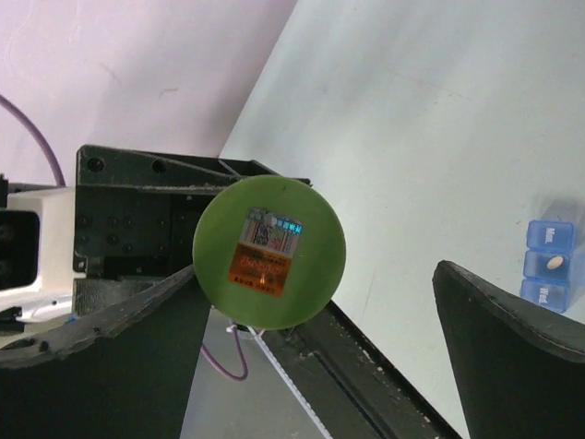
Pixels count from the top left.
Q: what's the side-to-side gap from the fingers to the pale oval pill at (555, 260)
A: Right: 8.8 inches.
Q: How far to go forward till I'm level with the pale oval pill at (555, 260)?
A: 5.2 inches.
